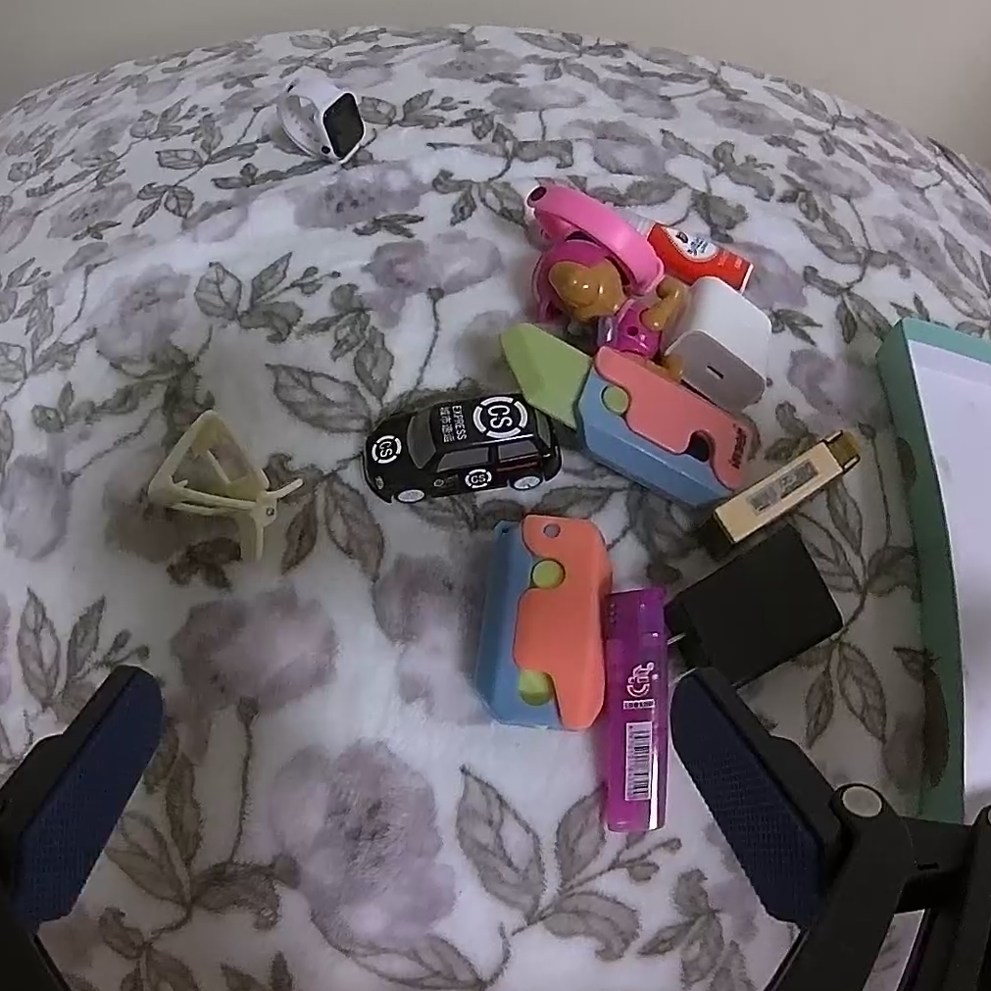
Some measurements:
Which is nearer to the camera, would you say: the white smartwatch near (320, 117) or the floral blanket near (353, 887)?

the floral blanket

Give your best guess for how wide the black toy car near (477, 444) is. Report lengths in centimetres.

3.4 cm

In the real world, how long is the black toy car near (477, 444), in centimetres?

7.1 cm

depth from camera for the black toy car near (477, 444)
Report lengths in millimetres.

208 mm

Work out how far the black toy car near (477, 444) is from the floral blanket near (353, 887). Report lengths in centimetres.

16.0 cm

